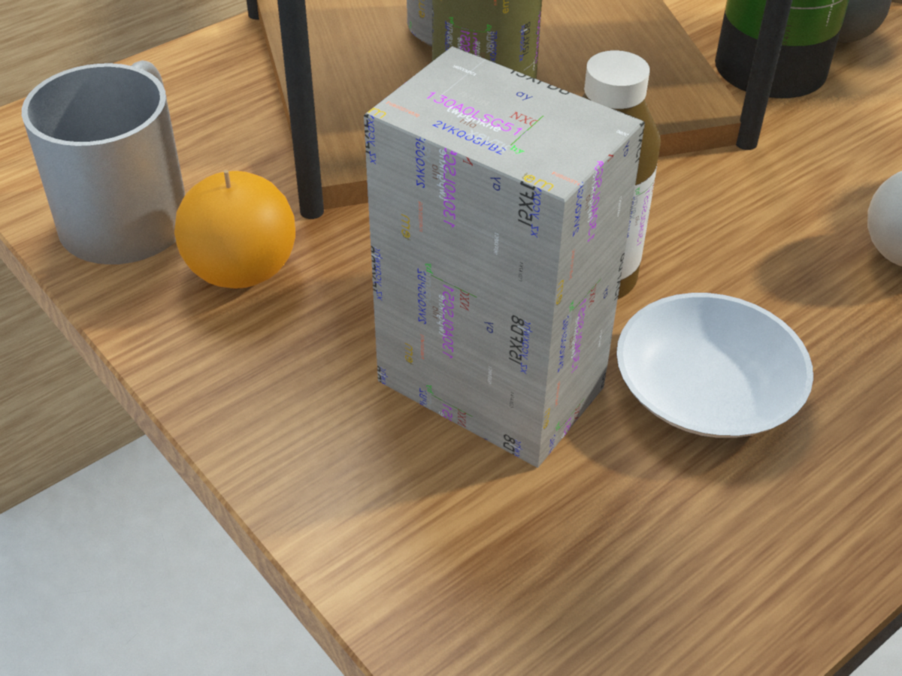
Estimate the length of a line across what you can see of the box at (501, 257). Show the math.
Actual span ≈ 11.5 cm
Endpoints: (371, 238), (620, 276)
Apparent span = √((620 − 371)² + (276 − 238)²) = 252 px
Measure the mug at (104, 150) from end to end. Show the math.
Actual span ≈ 11.1 cm
Endpoints: (84, 66), (132, 261)
Apparent span = √((132 − 84)² + (261 − 66)²) = 201 px
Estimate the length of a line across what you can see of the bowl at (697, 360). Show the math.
Actual span ≈ 9.6 cm
Endpoints: (619, 341), (810, 389)
Apparent span = √((810 − 619)² + (389 − 341)²) = 197 px
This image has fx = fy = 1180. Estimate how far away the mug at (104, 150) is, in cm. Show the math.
Depth = focal length × actual span / apparent span = 1180 × 11.1 / 201 = 65.2 cm
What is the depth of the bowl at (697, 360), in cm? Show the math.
Depth = focal length × actual span / apparent span = 1180 × 9.6 / 197 = 57.5 cm
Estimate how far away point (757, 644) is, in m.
0.502
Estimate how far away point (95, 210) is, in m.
0.635
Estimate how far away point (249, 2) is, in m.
0.835
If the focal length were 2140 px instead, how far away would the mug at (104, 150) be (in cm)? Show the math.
Depth = focal length × actual span / apparent span = 2140 × 11.1 / 201 = 118.2 cm
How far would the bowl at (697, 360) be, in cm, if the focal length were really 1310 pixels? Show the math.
Depth = focal length × actual span / apparent span = 1310 × 9.6 / 197 = 63.8 cm
